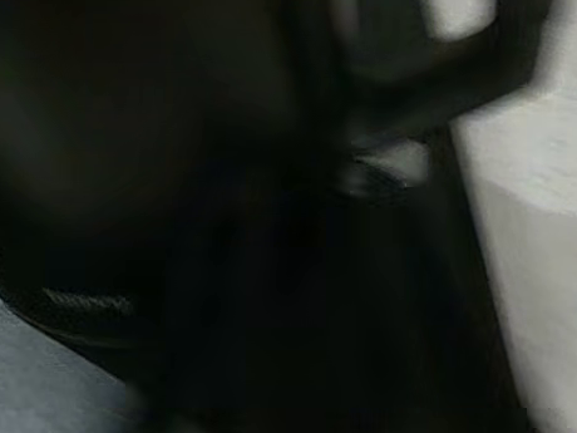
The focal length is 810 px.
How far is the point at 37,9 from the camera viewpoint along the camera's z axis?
154 millimetres

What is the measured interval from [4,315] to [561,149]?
0.208 m

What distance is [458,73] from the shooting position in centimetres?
21.9

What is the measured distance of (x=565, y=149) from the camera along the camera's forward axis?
30.5cm

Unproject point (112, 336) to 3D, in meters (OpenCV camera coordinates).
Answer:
(-0.056, 0.039, 0.254)

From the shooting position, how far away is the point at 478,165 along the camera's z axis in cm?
30.2

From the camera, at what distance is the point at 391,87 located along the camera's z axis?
0.223 m

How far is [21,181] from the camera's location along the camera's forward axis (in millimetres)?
196

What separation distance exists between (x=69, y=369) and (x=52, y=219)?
0.230 ft

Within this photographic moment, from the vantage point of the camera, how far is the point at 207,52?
0.174 m

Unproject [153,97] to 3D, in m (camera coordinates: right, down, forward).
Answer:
(-0.030, -0.026, 0.177)

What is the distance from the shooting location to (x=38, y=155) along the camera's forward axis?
18.8 cm

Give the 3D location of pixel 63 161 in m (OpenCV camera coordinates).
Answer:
(-0.053, -0.013, 0.189)

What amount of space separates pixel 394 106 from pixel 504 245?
0.283 feet

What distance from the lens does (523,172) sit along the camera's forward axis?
30.0 centimetres
